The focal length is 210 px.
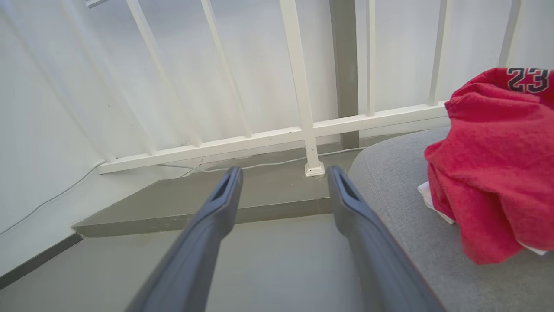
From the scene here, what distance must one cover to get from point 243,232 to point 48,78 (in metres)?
0.827

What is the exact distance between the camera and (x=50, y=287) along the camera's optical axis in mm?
694

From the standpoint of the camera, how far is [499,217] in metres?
0.160

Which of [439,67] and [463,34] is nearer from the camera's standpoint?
[439,67]

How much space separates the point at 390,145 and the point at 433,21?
2.154ft

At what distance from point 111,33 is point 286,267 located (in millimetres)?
1041

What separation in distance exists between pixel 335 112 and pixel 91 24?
97.3 centimetres

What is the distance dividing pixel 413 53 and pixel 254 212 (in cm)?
83.7

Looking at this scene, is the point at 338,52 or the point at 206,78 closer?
the point at 338,52

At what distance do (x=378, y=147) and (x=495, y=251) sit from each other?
26.7 cm

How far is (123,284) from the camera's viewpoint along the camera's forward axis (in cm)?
65.0

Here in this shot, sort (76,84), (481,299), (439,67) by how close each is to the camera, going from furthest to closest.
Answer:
1. (76,84)
2. (439,67)
3. (481,299)

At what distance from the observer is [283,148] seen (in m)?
1.008

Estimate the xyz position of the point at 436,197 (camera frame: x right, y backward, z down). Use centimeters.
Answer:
(18.9, -24.5, 5.0)

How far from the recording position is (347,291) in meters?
0.502

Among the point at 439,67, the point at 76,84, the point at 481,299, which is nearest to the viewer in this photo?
the point at 481,299

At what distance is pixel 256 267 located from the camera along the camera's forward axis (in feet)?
1.995

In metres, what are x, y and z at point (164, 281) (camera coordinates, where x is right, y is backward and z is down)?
(-0.030, -0.056, 0.034)

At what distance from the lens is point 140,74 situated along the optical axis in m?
0.867

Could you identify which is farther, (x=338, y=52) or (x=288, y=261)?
(x=338, y=52)

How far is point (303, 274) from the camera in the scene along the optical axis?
0.560 metres

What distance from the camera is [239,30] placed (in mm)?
780

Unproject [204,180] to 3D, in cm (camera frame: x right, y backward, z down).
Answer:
(-31.4, -92.3, 11.3)
